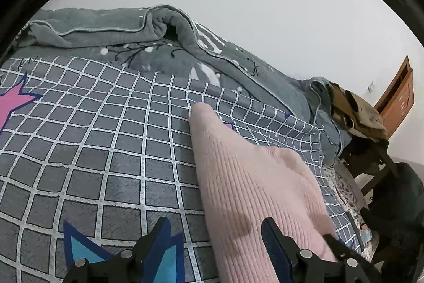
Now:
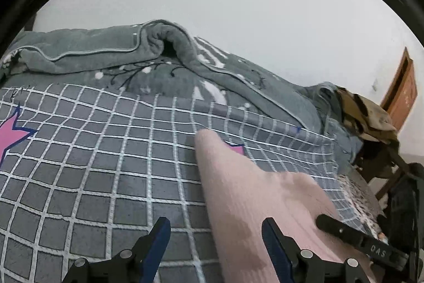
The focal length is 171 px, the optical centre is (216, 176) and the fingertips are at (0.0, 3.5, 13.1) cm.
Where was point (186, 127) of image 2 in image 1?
[181, 103]
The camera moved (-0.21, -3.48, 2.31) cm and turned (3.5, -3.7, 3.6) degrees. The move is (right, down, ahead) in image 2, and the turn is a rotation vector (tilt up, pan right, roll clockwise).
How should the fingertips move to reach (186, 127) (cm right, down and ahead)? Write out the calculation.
In image 1: (181, 103)
Lens distortion: small
Without the rotation = (181, 103) rotated by (-3.5, 3.7, -3.6) degrees = (189, 118)
Disparity in y = 118 - 127 = -9 px, too small to triangulate
Depth by eye ~ 32.6 cm
Right of the camera ~ -5.9 cm
Down from the camera ~ -9.7 cm
Offset = (right, down, depth) - fingertips = (-5.9, -9.7, 32.6) - (0.0, 3.5, 13.1) = (-5.9, -13.2, 19.5) cm
If I closed now, would that point be between the fingertips? no
